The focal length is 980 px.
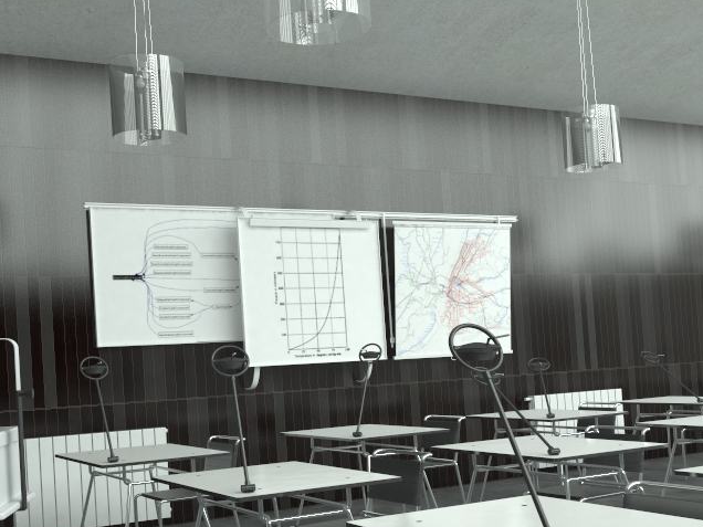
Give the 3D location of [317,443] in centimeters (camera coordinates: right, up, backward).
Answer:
(-26, -137, -740)

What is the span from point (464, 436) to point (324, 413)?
1.36 metres

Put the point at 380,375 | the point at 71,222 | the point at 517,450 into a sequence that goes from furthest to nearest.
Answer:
the point at 380,375 → the point at 71,222 → the point at 517,450

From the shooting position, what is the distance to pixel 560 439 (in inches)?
194

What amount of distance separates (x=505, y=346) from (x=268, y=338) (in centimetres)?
233

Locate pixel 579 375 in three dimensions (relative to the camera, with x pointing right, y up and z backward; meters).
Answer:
(2.05, -1.01, -8.84)

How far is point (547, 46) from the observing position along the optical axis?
801 centimetres

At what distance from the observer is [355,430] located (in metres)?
6.16

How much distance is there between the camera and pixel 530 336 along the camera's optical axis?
8.59 m

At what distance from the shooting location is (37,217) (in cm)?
651

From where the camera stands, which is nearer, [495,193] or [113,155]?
[113,155]

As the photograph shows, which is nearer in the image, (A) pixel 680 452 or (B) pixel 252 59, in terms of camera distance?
(B) pixel 252 59

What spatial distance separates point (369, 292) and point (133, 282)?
1.83 m

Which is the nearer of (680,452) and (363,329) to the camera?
(363,329)

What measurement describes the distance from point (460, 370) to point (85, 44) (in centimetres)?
389

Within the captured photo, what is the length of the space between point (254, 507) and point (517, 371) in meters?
2.70

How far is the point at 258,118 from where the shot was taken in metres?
7.50

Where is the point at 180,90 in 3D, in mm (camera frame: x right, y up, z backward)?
(-833, 842, -4809)

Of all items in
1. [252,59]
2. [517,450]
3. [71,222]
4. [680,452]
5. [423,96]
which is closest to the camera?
[517,450]

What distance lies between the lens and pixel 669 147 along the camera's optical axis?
32.2ft

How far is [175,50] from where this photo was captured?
6.97 metres

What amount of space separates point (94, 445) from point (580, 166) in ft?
12.1

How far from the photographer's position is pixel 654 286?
9.46 meters
